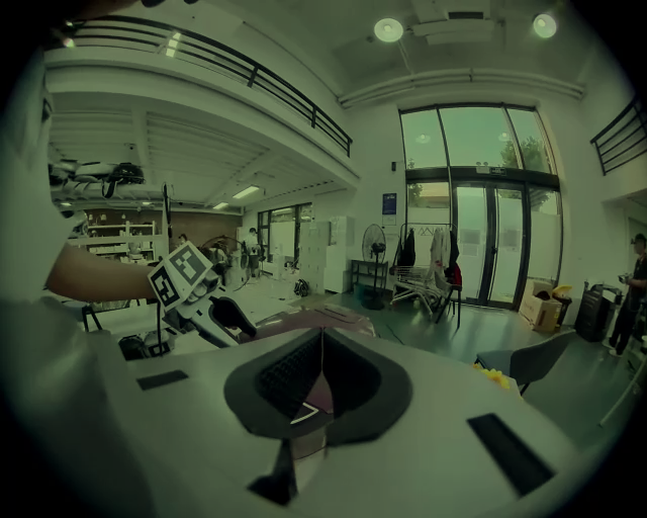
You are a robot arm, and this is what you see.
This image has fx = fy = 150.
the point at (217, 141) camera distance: 1.72 m
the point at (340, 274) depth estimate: 3.22 m
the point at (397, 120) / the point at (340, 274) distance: 3.76 m
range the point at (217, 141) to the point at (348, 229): 2.90 m
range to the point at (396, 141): 2.71 m
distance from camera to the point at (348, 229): 3.29 m
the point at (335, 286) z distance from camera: 3.31 m
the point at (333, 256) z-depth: 3.37 m
